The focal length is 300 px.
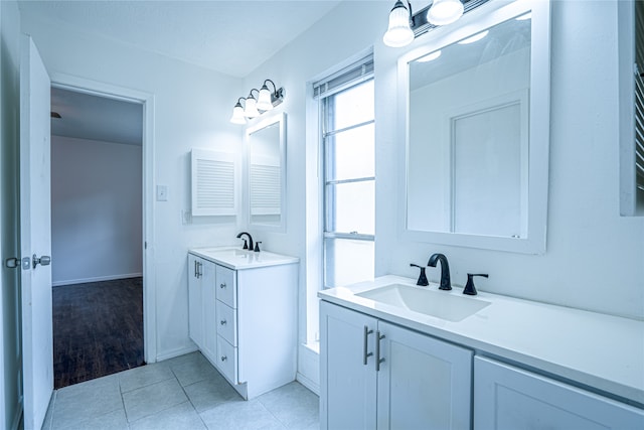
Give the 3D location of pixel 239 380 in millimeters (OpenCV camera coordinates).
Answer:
(-521, 1049, 1892)

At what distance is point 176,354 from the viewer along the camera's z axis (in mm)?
2506

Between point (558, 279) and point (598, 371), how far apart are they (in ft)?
1.64

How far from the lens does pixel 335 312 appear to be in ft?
3.90

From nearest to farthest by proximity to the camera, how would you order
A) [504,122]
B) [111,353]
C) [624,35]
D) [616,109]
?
[624,35], [616,109], [504,122], [111,353]

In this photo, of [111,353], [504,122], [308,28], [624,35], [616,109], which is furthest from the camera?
[111,353]

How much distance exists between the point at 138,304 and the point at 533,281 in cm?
440

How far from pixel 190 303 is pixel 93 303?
2.43 meters

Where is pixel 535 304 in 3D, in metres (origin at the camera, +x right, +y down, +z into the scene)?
(0.75, 0.32, 1.05)

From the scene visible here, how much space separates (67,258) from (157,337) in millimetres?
3814

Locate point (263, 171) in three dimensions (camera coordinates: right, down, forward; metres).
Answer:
(-0.51, -0.38, 2.60)

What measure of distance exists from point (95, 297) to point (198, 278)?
2978 mm

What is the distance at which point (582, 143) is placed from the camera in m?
0.98

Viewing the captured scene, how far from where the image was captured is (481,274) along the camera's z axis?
121 cm

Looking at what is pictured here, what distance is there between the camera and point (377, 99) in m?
1.63

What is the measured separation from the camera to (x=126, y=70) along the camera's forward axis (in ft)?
7.61

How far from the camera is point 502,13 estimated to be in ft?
3.78

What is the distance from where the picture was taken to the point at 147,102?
2404mm

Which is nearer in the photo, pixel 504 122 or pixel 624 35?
pixel 624 35

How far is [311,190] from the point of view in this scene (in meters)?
2.13

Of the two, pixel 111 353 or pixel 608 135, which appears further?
pixel 111 353

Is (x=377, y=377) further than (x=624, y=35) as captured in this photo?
Yes

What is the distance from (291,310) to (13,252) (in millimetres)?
1640
